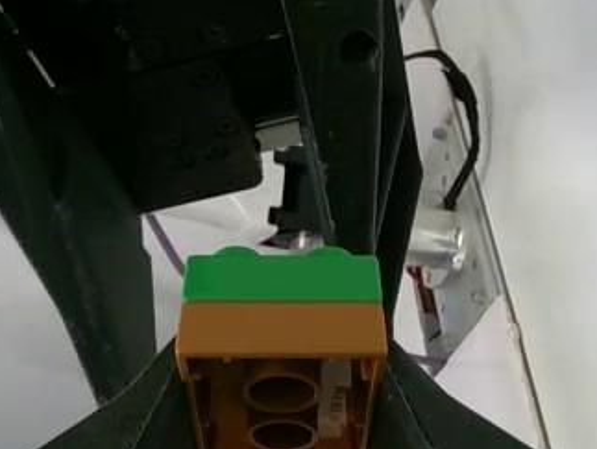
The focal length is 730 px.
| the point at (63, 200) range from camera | 15.6cm |
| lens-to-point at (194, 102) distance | 18.3cm |
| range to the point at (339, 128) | 14.9cm |
